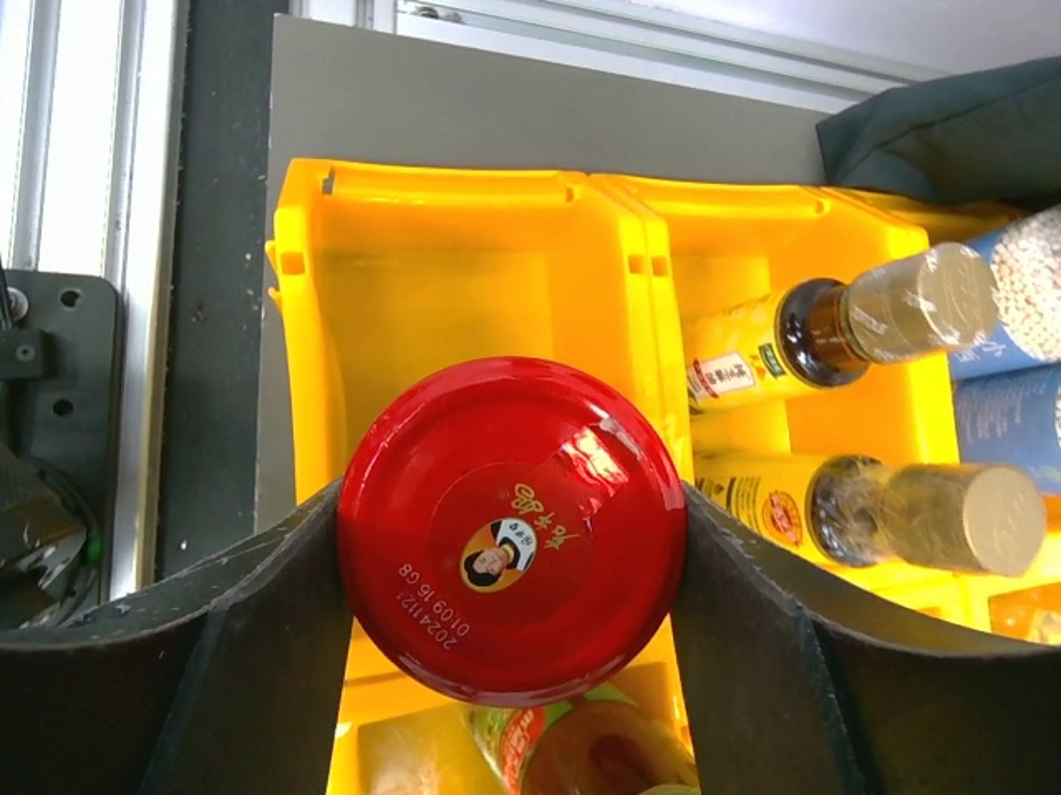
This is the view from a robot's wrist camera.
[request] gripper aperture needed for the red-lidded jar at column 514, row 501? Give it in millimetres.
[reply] 62 mm
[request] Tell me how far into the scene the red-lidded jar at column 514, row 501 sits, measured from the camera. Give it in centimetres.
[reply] 11.4 cm
